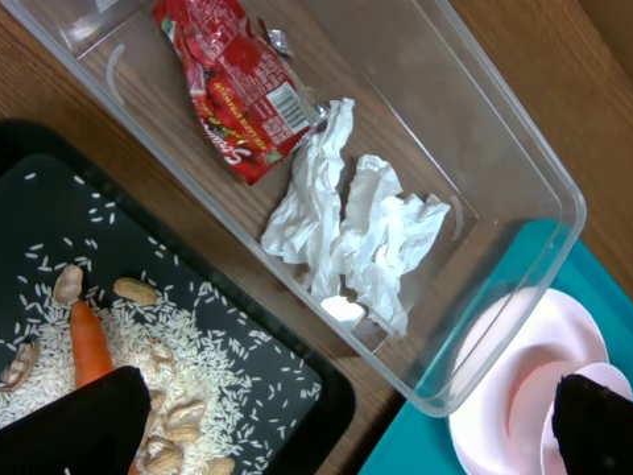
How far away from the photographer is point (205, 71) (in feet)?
0.918

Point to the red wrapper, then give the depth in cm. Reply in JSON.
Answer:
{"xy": [239, 86], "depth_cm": 28.6}

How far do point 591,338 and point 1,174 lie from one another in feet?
1.579

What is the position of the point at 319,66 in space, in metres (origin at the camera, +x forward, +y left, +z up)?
(0.328, -0.003, 0.131)

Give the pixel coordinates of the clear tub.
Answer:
(508, 172)

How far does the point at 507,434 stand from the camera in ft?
1.202

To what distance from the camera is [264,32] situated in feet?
0.955

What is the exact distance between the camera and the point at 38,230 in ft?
0.880

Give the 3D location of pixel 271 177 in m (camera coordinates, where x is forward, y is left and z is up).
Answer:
(0.313, 0.032, 0.043)

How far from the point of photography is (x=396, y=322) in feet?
1.047

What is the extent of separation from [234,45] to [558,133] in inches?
12.59

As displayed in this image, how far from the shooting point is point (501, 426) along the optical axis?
36.7 cm

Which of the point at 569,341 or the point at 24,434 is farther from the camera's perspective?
the point at 569,341

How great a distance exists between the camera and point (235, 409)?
0.985ft

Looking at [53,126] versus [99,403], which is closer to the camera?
[99,403]

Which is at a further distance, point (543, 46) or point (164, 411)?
point (543, 46)

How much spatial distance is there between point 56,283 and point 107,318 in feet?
0.117

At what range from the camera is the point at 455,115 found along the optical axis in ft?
1.002

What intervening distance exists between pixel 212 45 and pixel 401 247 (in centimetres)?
19.2
